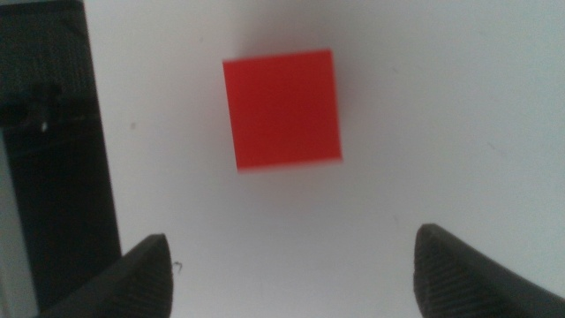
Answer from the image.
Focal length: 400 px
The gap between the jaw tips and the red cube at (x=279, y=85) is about 3.2 inches.
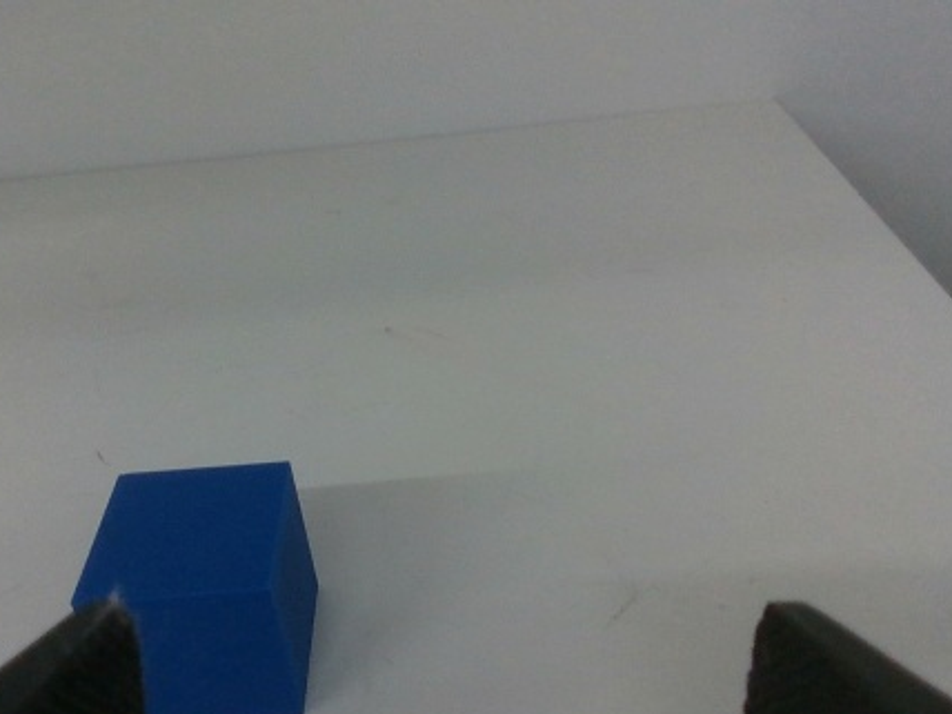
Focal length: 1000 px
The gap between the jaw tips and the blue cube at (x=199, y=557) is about 5.9 inches.
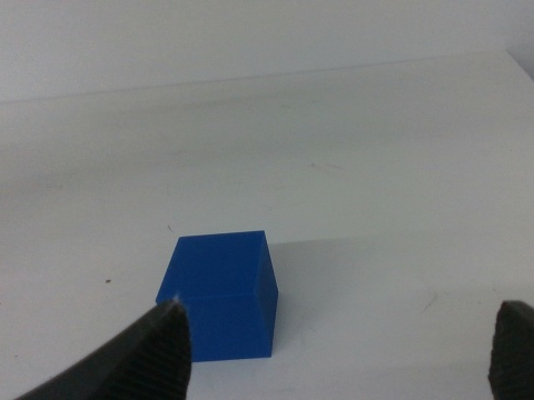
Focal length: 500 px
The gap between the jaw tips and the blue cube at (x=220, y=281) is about 5.8 inches.
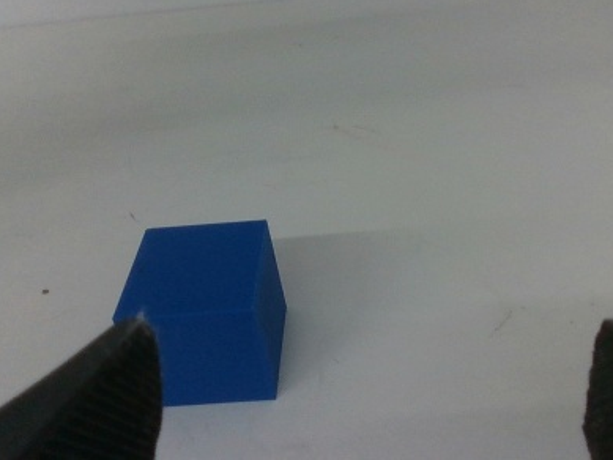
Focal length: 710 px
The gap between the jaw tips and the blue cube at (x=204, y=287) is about 5.9 inches.
